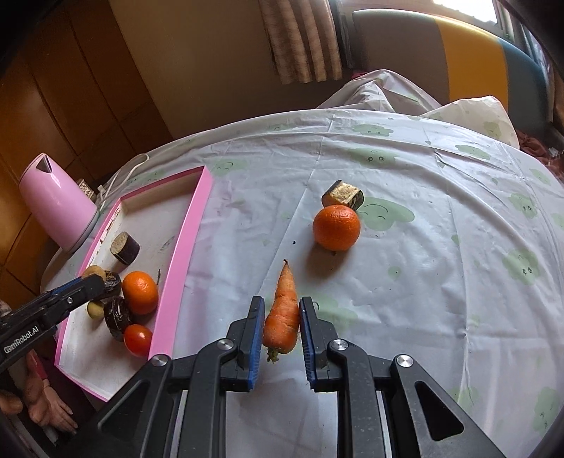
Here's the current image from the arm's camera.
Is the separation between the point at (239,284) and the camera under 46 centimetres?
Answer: yes
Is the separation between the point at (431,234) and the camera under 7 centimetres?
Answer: no
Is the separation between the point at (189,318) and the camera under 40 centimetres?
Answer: yes
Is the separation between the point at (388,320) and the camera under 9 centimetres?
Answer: no
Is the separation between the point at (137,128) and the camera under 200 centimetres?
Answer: yes
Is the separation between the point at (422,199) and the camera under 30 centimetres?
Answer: yes
